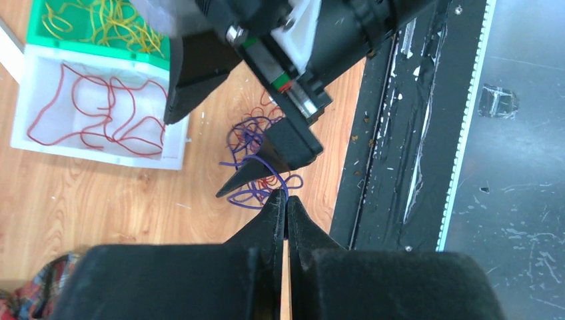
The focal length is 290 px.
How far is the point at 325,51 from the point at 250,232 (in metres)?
0.101

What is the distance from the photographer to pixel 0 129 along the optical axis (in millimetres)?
402

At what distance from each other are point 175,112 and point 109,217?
0.281m

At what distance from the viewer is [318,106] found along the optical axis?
13.5cm

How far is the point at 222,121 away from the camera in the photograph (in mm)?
409

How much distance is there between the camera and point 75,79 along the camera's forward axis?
15.02 inches

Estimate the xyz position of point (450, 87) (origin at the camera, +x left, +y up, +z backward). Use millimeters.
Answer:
(-235, 109, -412)

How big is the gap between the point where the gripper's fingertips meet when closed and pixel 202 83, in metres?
0.110

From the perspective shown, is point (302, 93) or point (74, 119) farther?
point (74, 119)

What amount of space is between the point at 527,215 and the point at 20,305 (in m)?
0.706

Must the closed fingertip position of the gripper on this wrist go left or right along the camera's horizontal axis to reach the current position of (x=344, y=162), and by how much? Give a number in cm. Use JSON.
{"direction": "right", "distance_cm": 8.3}

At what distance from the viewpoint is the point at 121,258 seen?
0.110ft

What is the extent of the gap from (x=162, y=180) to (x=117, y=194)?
6.7 centimetres

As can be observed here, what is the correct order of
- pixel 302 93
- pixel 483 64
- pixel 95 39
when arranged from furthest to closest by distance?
pixel 483 64 > pixel 95 39 > pixel 302 93

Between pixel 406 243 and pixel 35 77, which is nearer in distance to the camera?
pixel 35 77

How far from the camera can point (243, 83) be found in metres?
0.410

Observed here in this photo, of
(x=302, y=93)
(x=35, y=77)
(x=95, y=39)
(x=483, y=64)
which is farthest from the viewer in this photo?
(x=483, y=64)

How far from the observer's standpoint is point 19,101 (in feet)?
1.065

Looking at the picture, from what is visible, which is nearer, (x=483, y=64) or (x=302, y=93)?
(x=302, y=93)

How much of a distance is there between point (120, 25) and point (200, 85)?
0.933 feet

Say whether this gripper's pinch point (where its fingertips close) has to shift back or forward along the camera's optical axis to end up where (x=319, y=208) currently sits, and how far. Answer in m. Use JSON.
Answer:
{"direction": "forward", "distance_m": 0.264}

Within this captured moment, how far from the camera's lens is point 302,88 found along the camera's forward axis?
132 millimetres

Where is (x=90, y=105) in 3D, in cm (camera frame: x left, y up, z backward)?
(27.7, 8.0, -40.0)

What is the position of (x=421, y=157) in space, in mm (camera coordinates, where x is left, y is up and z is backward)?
(-193, 8, -413)

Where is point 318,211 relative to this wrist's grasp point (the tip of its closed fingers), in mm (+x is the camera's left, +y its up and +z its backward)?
(-45, -50, -264)

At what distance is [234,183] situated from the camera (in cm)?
20.0

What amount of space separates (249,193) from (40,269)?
1.039 ft
